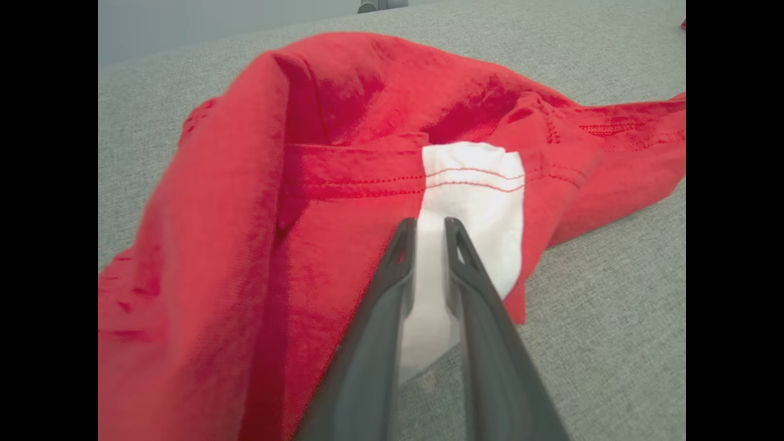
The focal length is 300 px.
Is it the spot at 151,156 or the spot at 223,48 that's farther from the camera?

Of the pair the spot at 151,156 and the spot at 223,48, the one farther out is the spot at 223,48.

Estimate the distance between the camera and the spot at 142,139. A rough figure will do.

The photo places the spot at 142,139 at a depth of 176 millimeters.

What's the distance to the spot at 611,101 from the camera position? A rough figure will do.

Relative to the camera, the spot at 611,101 sits at a depth of 199 millimeters.

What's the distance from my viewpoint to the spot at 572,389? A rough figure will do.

Seen from the camera, the spot at 572,389 lies at a depth of 122 millimeters.

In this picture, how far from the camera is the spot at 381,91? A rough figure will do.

Looking through the camera, the spot at 381,91 is about 157 millimeters away.

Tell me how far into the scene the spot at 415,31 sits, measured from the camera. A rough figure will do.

From the viewpoint of this photo, the spot at 415,31 is 227 millimeters away.

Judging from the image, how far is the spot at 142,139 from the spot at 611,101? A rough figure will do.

Taking depth into account, the spot at 142,139 and the spot at 611,101 are 306 millimeters apart.

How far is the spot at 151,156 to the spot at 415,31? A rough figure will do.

The direct distance between the spot at 151,156 and the spot at 415,31 works out to 197 millimeters.

